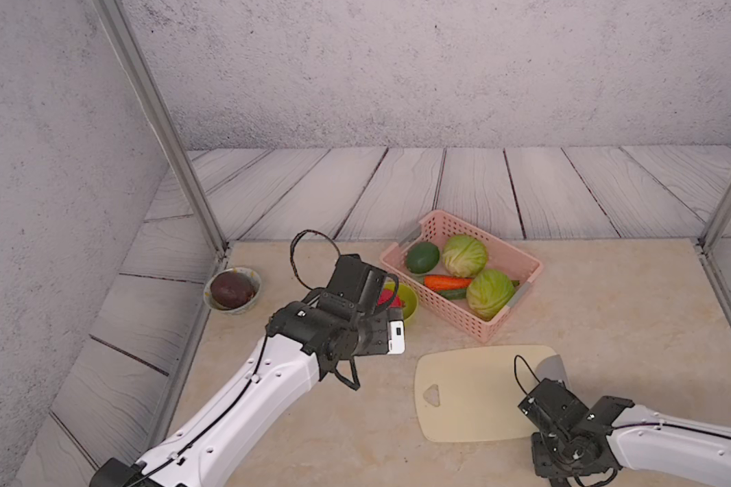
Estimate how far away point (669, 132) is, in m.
1.053
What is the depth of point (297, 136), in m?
1.062
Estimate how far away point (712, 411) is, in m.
0.958
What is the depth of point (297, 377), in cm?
52.2
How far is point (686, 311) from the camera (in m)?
1.105
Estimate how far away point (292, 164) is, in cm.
111.3
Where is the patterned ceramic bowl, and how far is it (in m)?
(236, 289), 1.067 m
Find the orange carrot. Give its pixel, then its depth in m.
(433, 282), 1.121 m
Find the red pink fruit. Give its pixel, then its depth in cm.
(397, 302), 104.2 cm
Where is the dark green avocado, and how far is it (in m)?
(422, 258), 1.145 m
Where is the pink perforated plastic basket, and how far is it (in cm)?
(454, 317), 104.9 cm
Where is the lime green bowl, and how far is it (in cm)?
(404, 293), 108.1 cm
